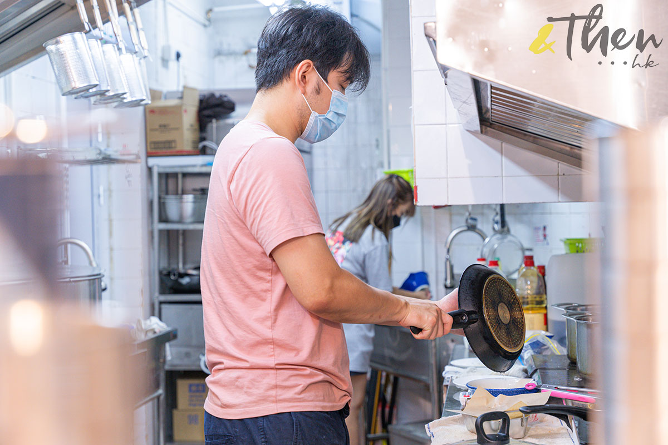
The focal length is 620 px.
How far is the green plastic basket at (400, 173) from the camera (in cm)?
360.0
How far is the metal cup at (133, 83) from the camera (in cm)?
235.0
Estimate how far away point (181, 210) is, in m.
4.01
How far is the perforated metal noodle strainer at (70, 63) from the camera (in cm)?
197.5
